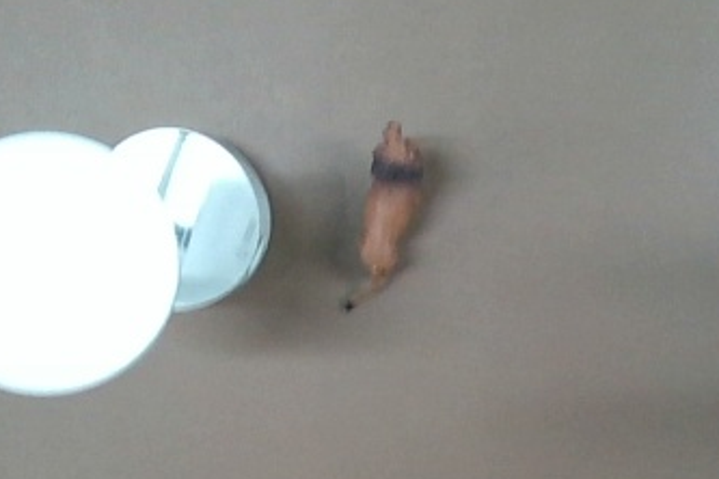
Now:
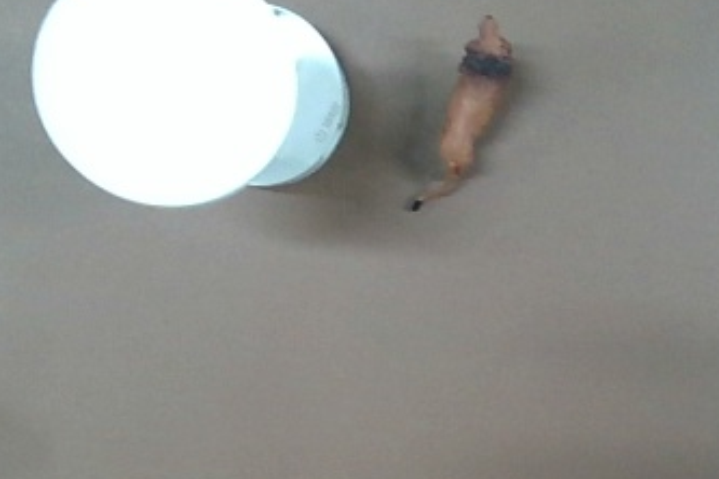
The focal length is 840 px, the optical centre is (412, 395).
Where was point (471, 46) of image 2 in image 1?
[378, 152]
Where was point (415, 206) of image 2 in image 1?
[348, 306]
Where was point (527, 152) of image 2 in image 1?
[455, 240]
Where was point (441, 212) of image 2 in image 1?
[376, 308]
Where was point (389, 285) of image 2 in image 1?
[333, 386]
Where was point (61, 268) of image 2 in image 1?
[7, 402]
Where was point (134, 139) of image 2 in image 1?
[21, 329]
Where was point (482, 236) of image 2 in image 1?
[420, 328]
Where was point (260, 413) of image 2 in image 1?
out of view
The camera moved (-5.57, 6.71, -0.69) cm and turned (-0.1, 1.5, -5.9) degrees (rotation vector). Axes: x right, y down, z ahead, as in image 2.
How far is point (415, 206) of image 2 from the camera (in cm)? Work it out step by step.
Same point in image 1: (348, 306)
Lens distortion: small
Corrected for the turn = (348, 306) rotated by (0.1, -1.5, 5.9) degrees = (335, 297)
Parallax in y = 297 - 206 = 91 px
Pixels from centre = 297 - 395 = -98 px
Depth = (focal length * move down - pixels from centre * move ahead) / parallax = (840 * 6.71 - (-98) * (-0.69)) / 91 = (5636.4 - 67.62) / 91 = 5568.78 / 91 = 61.2 cm
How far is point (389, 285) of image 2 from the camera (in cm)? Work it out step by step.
Same point in image 1: (333, 386)
Lens distortion: small
Corrected for the turn = (333, 386) rotated by (0.1, -1.5, 5.9) degrees = (312, 375)
Parallax in y = 375 - 285 = 90 px
Pixels from centre = 375 - 395 = -20 px
Depth = (focal length * move down - pixels from centre * move ahead) / parallax = (840 * 6.71 - (-20) * (-0.69)) / 90 = (5636.4 - 13.8) / 90 = 5622.6 / 90 = 62.5 cm
